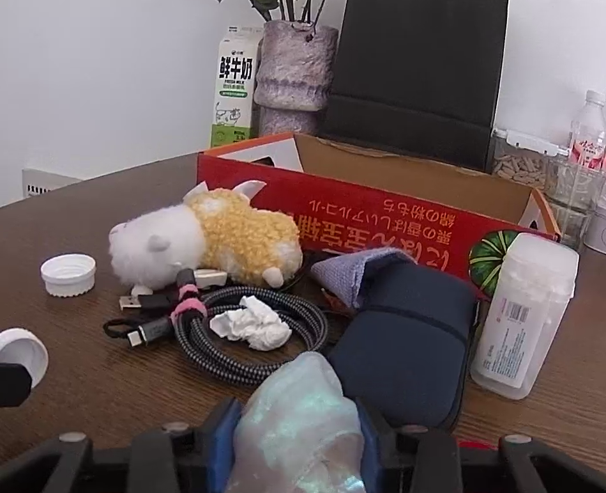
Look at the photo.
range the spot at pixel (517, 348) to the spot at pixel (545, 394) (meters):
0.050
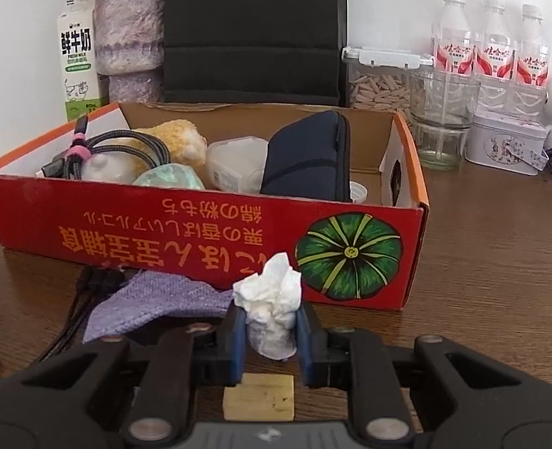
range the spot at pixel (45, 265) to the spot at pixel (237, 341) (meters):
0.237
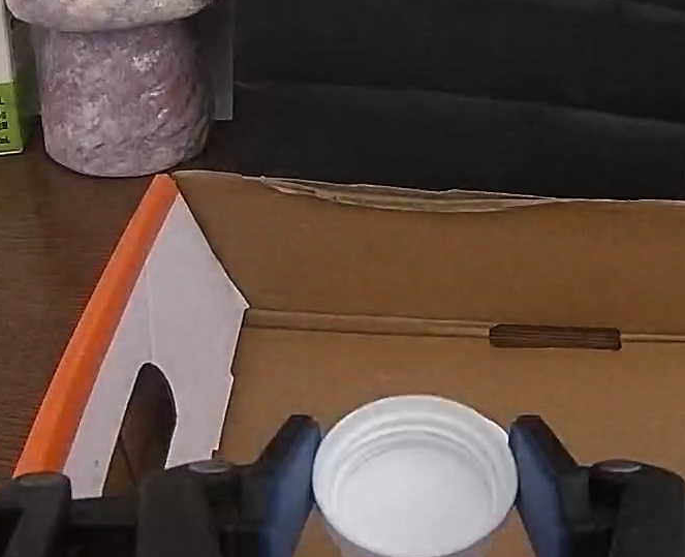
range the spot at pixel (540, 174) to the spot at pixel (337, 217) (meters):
0.158
